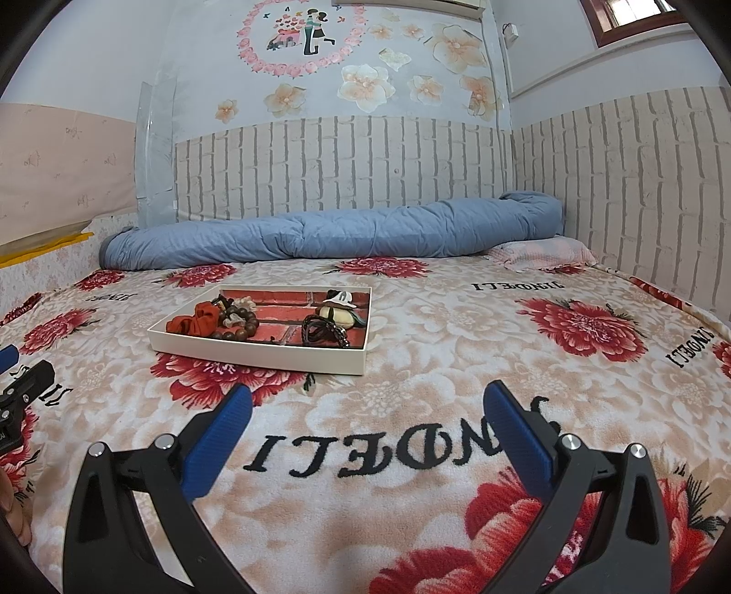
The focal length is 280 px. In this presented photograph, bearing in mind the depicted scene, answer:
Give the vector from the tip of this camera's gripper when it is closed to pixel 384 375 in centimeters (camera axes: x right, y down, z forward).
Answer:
(1.9, 5.1, 18.9)

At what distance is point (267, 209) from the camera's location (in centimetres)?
128.0

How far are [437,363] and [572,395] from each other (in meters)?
0.17

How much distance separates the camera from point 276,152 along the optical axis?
1191mm

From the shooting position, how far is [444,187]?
1296 millimetres

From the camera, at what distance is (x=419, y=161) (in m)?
1.25

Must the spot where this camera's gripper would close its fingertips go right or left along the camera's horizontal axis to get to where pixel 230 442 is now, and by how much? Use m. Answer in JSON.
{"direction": "left", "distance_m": 0.048}

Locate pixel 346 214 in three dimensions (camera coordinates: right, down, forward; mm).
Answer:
(-77, -321, 1019)

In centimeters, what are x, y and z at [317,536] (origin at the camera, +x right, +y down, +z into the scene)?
(-3.1, 15.1, 13.1)

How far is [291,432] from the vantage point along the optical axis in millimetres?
231

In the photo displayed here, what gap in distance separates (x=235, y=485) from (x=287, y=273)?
642mm

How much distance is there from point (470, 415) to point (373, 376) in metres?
0.12

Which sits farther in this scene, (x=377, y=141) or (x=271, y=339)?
(x=377, y=141)

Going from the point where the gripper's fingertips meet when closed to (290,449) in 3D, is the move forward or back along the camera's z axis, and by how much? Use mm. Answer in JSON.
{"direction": "forward", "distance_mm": 80}

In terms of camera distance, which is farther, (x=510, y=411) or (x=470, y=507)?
(x=470, y=507)

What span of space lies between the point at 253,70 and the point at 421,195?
113.7 centimetres

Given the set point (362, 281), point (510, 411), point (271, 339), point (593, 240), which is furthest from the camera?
point (593, 240)

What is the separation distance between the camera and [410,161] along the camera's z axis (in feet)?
4.09

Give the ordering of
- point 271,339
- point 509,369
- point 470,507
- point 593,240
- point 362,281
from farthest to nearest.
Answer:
point 593,240 → point 362,281 → point 271,339 → point 509,369 → point 470,507

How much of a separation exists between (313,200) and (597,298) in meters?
1.23

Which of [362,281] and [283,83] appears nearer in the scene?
[362,281]

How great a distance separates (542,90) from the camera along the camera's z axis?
838 mm

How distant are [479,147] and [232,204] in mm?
1308

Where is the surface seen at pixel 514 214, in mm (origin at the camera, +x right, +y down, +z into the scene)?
(524, -303, 870)

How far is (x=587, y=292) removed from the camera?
0.57 m

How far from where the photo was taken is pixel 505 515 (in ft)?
0.42

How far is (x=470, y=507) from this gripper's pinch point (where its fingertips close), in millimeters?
126
